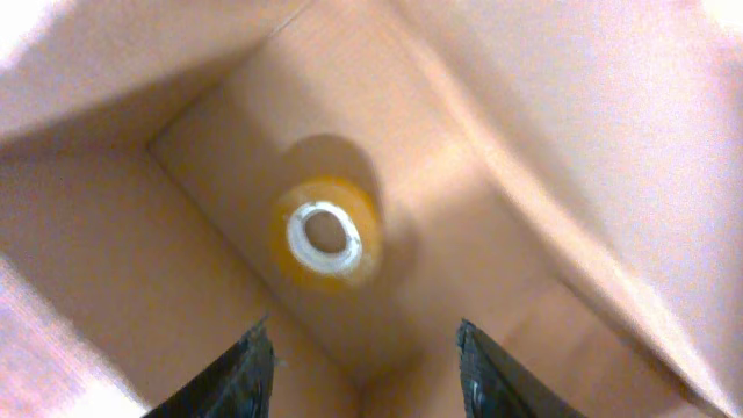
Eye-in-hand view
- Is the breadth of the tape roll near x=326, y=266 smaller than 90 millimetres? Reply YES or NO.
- YES
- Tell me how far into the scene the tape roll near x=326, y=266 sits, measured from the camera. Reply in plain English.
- Somewhere near 200 millimetres.
